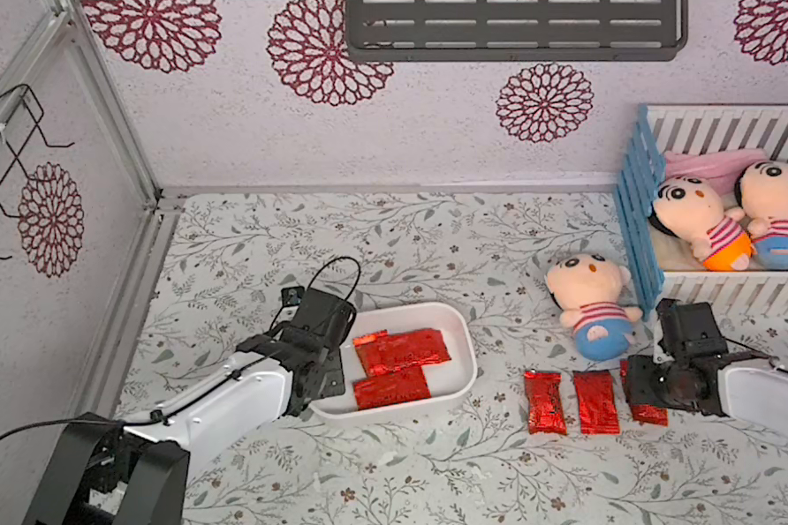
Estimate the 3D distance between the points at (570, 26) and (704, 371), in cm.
52.9
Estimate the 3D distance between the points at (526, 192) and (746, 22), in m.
0.455
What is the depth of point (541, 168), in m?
1.270
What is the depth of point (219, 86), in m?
1.109
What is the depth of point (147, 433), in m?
0.485
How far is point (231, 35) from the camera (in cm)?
103.5
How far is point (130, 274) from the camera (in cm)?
117.4
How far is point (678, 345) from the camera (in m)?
0.793
